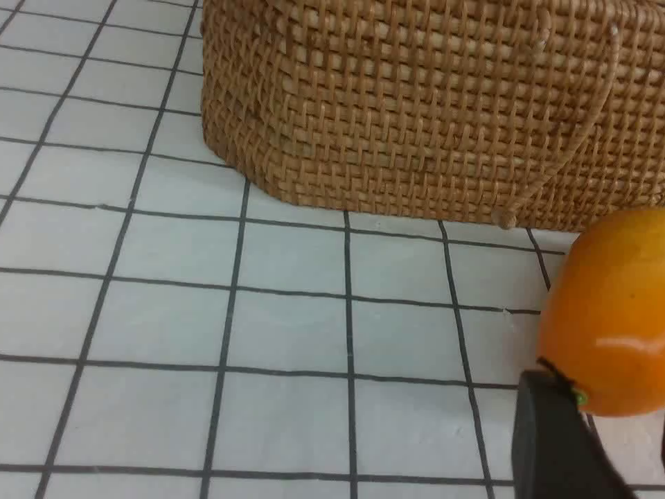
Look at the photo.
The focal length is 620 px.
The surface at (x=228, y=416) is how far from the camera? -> ~22.7cm
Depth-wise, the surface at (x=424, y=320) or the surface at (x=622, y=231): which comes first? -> the surface at (x=622, y=231)
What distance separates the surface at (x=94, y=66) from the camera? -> ~37.2cm
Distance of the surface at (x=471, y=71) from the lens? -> ~26.1cm
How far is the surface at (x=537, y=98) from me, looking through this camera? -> ~27.0cm
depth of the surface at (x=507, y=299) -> ~28.6cm
